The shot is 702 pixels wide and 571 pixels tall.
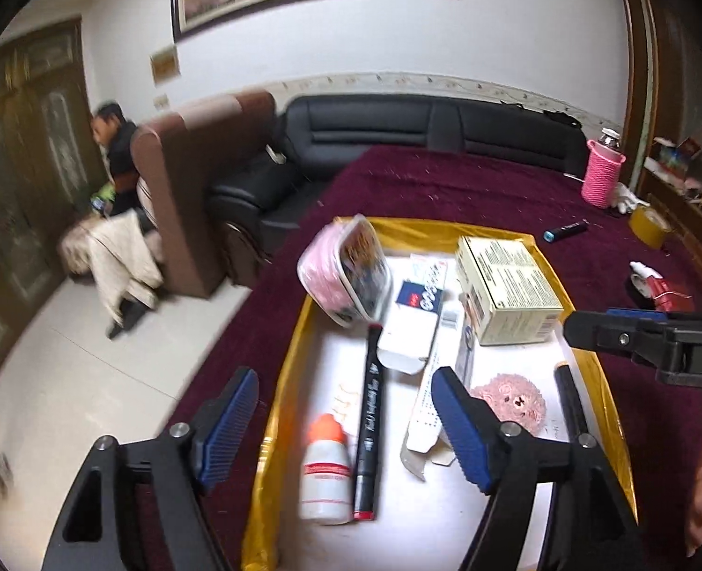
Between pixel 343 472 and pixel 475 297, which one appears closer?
pixel 343 472

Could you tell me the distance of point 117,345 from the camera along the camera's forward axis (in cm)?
114.6

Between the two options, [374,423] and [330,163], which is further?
[330,163]

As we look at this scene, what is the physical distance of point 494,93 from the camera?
4.052 ft

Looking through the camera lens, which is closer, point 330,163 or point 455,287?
point 455,287

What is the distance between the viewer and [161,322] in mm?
1266

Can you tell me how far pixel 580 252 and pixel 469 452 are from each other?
1.317 ft

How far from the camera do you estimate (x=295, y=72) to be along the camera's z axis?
54.95 inches

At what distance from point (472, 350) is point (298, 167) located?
144.4 cm

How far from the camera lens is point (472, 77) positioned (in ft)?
3.990

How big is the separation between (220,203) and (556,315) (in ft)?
4.213

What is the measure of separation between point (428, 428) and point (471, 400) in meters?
0.076

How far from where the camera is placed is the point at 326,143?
4.601ft

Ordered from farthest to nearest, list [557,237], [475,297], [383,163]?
[383,163] > [557,237] > [475,297]

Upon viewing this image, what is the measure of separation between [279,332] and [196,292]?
1336mm

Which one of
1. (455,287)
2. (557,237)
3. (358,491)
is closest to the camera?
(358,491)

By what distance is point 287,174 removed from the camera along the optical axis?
1.339 metres

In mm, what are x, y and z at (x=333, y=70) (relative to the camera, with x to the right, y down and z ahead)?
(-95, -1279, 1359)

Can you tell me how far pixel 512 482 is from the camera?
4.9 cm

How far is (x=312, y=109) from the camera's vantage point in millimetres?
1347

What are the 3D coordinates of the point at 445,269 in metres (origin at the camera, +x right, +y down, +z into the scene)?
(0.082, -0.014, 0.240)

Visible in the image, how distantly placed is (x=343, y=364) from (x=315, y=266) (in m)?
0.075

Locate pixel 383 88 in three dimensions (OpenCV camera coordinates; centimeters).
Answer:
(19.2, -114.2, 138.6)
